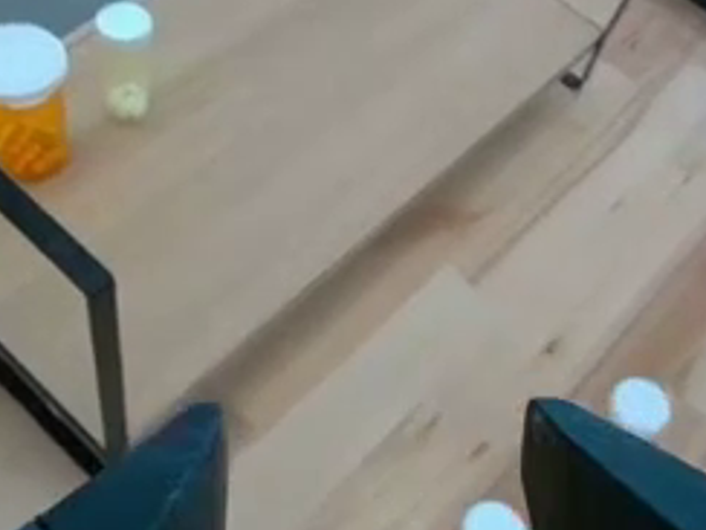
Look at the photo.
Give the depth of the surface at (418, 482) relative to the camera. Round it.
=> Approximately 46 cm
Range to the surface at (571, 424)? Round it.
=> Approximately 10 cm
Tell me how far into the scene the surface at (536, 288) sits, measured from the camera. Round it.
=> Approximately 54 cm
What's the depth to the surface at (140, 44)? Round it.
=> Approximately 45 cm
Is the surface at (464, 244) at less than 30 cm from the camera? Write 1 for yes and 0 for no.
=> 0
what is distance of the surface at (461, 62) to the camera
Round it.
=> Approximately 56 cm
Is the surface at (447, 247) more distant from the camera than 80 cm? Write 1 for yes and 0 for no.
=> 0
